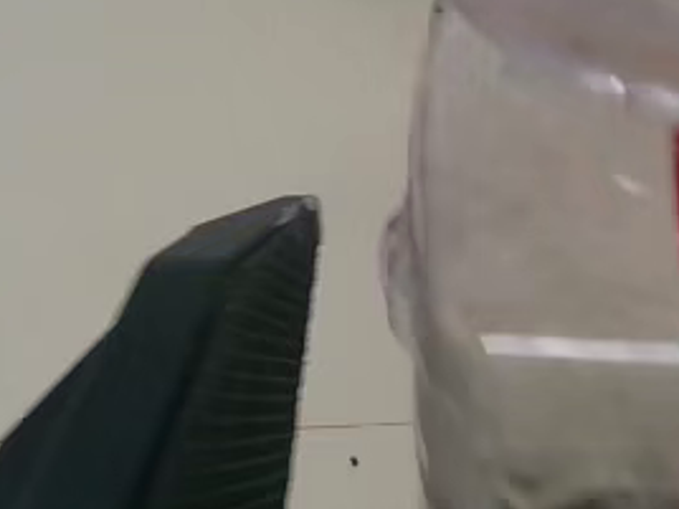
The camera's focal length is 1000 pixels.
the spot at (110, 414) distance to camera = 7.0 cm
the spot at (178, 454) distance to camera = 6.9 cm
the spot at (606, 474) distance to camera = 6.7 cm
